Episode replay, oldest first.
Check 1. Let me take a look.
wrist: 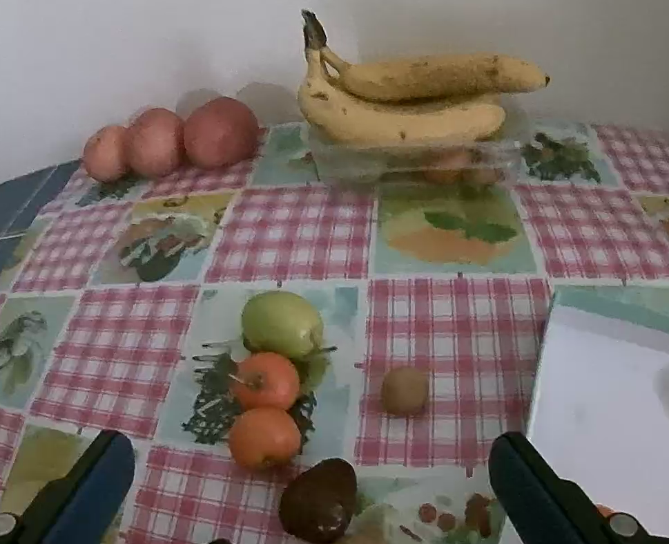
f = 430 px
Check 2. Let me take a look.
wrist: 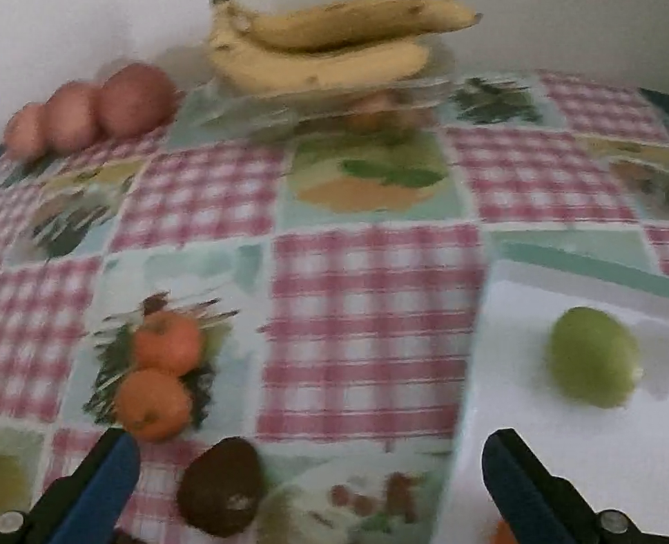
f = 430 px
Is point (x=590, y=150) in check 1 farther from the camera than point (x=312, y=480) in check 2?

yep

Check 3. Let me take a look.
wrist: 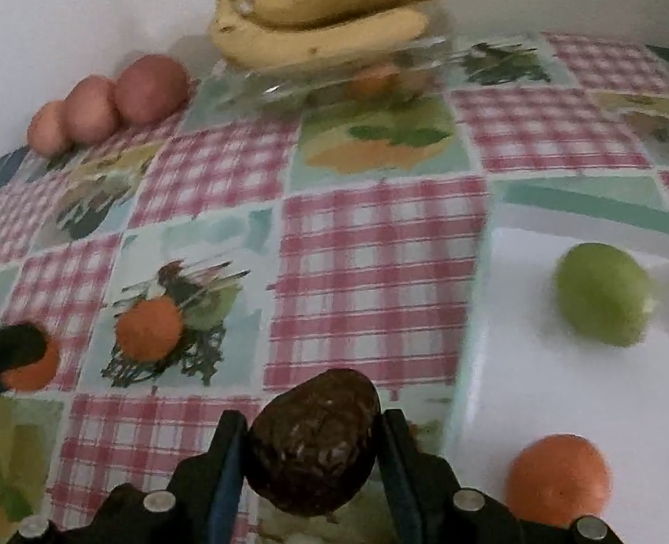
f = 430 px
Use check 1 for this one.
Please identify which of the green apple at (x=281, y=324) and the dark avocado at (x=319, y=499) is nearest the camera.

dark avocado

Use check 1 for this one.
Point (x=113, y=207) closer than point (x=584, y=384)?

nope

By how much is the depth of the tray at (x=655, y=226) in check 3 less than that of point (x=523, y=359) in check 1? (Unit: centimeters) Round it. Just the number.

6

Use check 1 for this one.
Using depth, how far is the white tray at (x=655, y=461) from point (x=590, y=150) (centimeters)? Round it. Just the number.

32

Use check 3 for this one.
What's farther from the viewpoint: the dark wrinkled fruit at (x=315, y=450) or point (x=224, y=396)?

point (x=224, y=396)

